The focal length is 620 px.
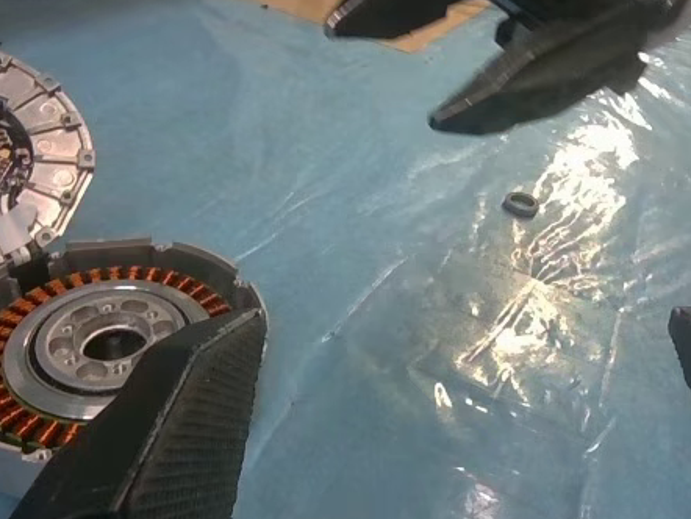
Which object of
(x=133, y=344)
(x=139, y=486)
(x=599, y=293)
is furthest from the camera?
(x=599, y=293)

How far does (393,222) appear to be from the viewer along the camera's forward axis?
13.34 inches

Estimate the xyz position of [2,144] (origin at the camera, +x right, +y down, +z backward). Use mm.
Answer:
(-121, -41, -227)

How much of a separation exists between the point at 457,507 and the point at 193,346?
153mm

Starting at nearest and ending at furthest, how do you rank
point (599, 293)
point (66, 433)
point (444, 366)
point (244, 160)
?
1. point (66, 433)
2. point (444, 366)
3. point (599, 293)
4. point (244, 160)

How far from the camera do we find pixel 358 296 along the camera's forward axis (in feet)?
0.934

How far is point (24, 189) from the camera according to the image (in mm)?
222

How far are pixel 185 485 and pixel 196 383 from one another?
12 millimetres

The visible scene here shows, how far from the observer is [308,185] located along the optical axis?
361mm

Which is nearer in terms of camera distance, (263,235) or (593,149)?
(263,235)

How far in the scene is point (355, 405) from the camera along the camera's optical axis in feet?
0.762

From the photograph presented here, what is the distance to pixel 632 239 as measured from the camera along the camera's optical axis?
354 mm

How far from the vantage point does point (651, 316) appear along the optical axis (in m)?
0.299

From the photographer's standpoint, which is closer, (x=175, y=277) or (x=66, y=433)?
(x=66, y=433)

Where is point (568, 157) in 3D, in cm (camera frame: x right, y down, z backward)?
(16.1, -7.4, -43.1)

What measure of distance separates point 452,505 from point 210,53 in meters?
0.412

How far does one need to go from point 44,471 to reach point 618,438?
22.4cm

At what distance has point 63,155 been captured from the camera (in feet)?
0.758

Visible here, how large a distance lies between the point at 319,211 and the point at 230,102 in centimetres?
14.3

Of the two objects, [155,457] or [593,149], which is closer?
[155,457]

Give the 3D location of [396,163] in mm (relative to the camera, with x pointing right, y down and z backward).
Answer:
(34, -61, -394)

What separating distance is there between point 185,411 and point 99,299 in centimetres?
14.4

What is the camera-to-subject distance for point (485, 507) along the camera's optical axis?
204 mm
